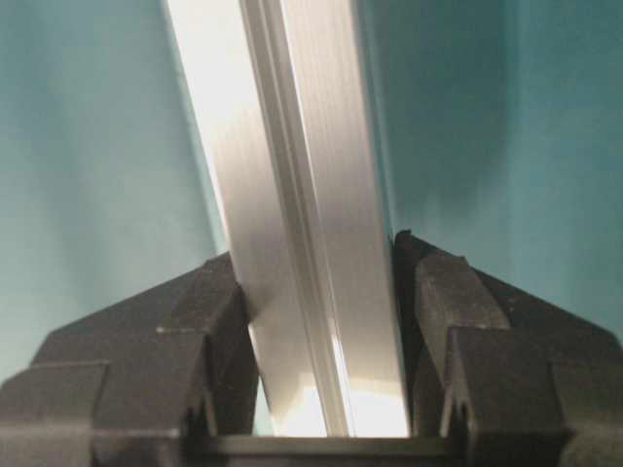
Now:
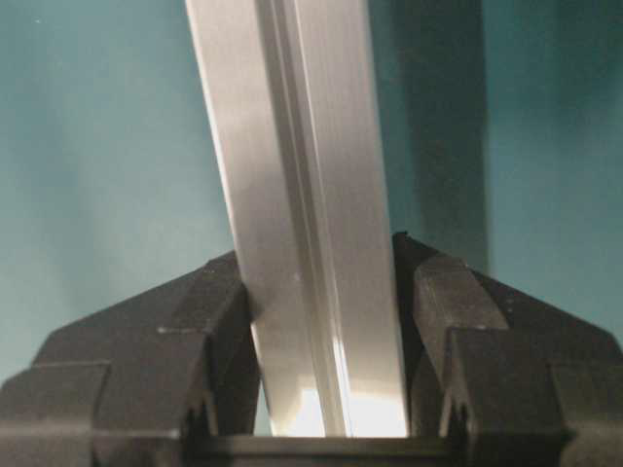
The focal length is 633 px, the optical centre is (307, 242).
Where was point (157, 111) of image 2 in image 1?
[123, 94]
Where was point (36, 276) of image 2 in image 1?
[25, 227]
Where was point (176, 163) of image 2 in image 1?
[138, 136]
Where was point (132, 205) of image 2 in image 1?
[104, 169]
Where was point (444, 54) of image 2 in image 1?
hidden
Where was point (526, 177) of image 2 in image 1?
[410, 149]
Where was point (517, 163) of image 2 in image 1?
[403, 138]
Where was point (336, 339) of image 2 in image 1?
moved
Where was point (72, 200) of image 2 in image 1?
[55, 165]
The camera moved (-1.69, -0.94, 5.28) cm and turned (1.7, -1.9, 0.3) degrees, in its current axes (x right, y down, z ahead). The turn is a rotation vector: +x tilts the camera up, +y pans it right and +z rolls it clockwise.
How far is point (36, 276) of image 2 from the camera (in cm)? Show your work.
In image 1: (25, 227)
Lens distortion: small
Without the rotation = (25, 227) rotated by (-1.7, 1.9, -0.3) degrees = (50, 247)
Disparity in y = 247 - 276 = -29 px
Pixels from centre = 247 - 242 = 5 px
Depth = (focal length * move down - pixels from centre * move ahead) / disparity = (633 * (-0.94) - 5 * 5.28) / (-29) = (-595.02 - 26.4) / (-29) = -621.42 / (-29) = 21.4 cm
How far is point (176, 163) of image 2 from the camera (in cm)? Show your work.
In image 1: (138, 136)
Lens distortion: small
Without the rotation = (138, 136) rotated by (-1.7, 1.9, -0.3) degrees = (161, 157)
Disparity in x = 161 - 176 = -15 px
Pixels from centre = 161 - 307 = -146 px
Depth = (focal length * move right - pixels from centre * move ahead) / disparity = (633 * (-1.69) - (-146) * 5.28) / (-15) = (-1069.77 - (-770.88)) / (-15) = -298.89 / (-15) = 19.9 cm
